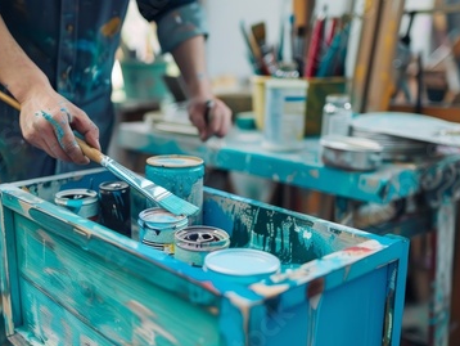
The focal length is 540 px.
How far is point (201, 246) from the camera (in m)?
0.628
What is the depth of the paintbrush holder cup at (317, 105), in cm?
131.9
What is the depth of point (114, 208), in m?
0.797
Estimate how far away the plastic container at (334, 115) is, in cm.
114.6
